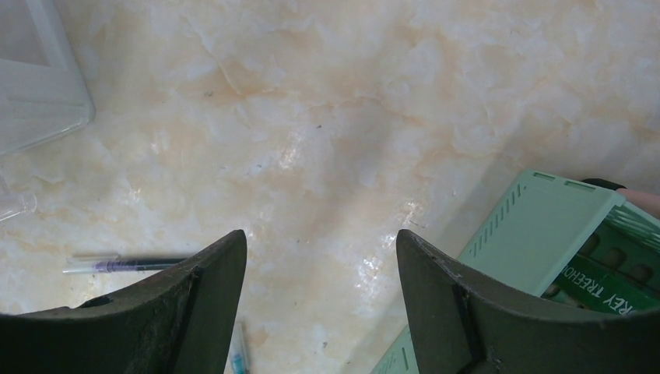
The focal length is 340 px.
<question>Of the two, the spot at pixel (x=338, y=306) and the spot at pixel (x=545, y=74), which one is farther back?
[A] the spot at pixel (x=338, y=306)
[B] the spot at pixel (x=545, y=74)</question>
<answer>A</answer>
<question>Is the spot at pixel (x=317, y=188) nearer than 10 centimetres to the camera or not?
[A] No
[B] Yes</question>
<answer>A</answer>
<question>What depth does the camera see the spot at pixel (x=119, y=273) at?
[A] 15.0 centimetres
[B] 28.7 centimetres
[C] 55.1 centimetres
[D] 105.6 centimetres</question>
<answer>B</answer>
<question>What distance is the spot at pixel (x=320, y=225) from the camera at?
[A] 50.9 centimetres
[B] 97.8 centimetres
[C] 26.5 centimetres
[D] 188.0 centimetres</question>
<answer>C</answer>
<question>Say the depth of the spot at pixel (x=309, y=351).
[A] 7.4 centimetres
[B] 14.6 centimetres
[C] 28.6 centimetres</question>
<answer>C</answer>
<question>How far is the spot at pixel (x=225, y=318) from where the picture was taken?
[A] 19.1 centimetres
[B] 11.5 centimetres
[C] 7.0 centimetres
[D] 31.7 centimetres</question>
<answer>B</answer>
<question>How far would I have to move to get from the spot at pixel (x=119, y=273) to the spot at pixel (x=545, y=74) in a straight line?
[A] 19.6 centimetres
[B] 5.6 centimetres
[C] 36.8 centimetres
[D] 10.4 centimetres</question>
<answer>C</answer>
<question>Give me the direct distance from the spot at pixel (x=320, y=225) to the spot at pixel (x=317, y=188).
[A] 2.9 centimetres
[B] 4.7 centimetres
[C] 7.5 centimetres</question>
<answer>A</answer>
